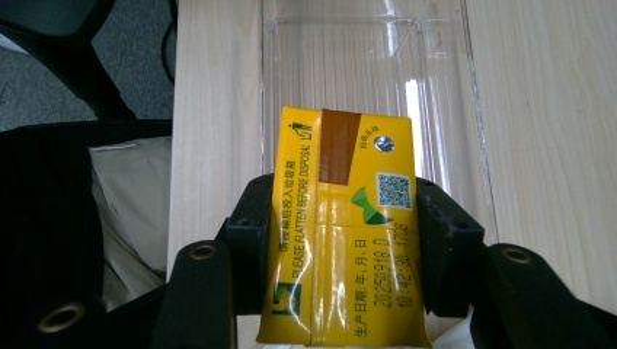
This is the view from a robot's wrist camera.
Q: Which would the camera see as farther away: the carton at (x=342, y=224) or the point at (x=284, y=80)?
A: the point at (x=284, y=80)
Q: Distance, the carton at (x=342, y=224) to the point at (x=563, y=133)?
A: ~340 mm
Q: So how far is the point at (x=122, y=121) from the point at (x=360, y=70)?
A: ~387 mm
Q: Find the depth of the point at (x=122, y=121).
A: ~493 mm
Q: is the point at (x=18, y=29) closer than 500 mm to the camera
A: yep
